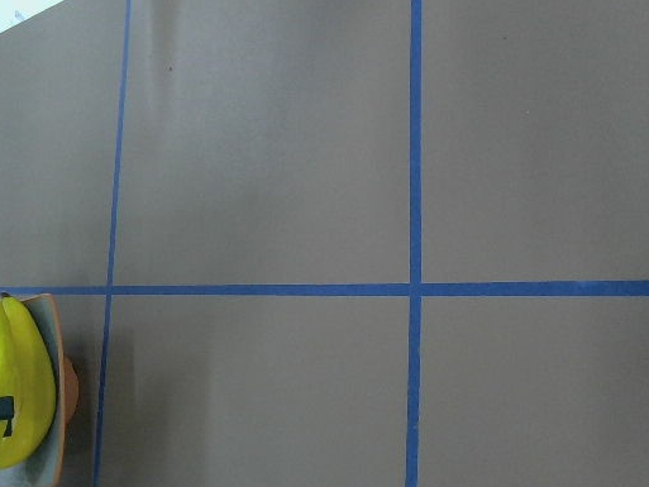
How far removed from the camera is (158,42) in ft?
2.239

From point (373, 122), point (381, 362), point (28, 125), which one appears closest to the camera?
point (381, 362)

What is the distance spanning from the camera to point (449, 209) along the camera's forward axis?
0.441 meters

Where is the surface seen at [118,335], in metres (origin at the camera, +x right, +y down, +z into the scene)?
(-0.233, 0.105, 0.667)

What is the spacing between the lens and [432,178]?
453 mm

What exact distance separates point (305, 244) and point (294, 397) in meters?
0.135

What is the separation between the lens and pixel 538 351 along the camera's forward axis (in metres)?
0.389

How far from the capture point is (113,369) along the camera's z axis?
66.6 centimetres

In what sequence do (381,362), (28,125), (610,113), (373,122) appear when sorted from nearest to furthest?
(610,113) → (381,362) → (373,122) → (28,125)

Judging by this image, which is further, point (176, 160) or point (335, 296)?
point (176, 160)

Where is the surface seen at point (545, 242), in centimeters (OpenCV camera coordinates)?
(15.2, -0.1, 39.4)

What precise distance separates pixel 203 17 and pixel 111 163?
20.6 centimetres

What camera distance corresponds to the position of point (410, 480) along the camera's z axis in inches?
17.05

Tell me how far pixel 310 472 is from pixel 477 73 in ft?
1.145

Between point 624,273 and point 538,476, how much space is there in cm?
14.5

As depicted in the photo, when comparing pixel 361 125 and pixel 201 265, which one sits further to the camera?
pixel 201 265

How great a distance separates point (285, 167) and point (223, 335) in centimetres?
17.3

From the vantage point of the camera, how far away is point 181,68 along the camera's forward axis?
0.653 metres

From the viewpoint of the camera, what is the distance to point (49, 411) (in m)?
0.620

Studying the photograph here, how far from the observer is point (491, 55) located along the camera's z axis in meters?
0.435

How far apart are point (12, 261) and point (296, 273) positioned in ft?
1.684

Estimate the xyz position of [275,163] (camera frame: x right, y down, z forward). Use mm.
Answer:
(-46, -75, 553)

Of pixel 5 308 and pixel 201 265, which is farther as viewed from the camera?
pixel 5 308
